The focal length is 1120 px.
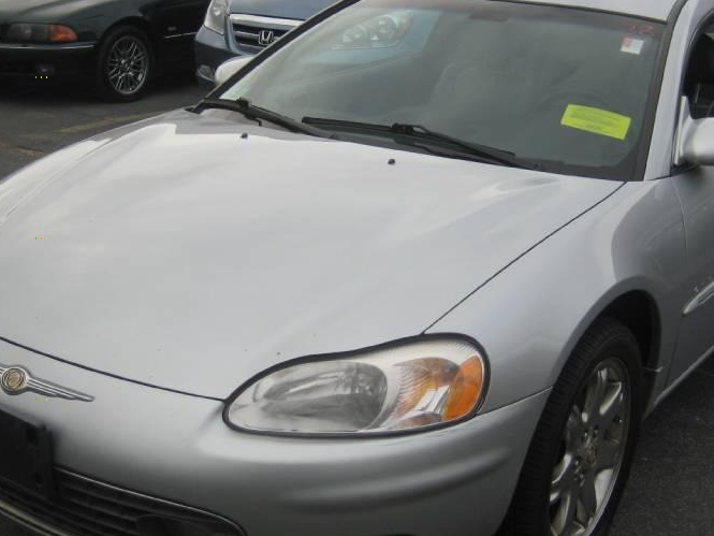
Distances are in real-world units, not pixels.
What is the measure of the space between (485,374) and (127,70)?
778cm

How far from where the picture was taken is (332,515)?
7.85 feet

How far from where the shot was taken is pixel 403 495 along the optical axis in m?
2.42

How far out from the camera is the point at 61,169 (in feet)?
11.5

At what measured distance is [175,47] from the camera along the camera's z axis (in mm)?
10148

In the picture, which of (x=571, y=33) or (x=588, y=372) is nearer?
(x=588, y=372)

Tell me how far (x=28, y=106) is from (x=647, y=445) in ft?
22.7

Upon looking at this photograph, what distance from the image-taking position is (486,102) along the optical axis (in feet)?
11.6

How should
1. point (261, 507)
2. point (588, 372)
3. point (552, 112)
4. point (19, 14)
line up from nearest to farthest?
point (261, 507) < point (588, 372) < point (552, 112) < point (19, 14)

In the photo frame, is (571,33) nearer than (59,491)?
No

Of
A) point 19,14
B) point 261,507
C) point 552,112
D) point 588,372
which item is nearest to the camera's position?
point 261,507

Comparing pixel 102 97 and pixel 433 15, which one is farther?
pixel 102 97

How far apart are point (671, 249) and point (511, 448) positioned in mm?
952

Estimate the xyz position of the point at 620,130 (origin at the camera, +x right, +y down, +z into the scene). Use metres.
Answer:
(0.79, -0.41, 3.37)

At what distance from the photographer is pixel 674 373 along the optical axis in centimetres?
343

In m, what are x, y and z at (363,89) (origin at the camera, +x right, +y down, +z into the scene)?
(0.02, -0.60, 3.76)

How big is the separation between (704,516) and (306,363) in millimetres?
1511

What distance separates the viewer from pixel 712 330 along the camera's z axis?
3.64 m

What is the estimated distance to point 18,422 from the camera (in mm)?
2515

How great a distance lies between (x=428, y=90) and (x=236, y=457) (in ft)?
5.55

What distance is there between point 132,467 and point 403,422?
0.59m

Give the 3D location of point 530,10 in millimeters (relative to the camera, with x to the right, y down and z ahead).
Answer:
(591, -875, 3801)

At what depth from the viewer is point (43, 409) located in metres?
2.50
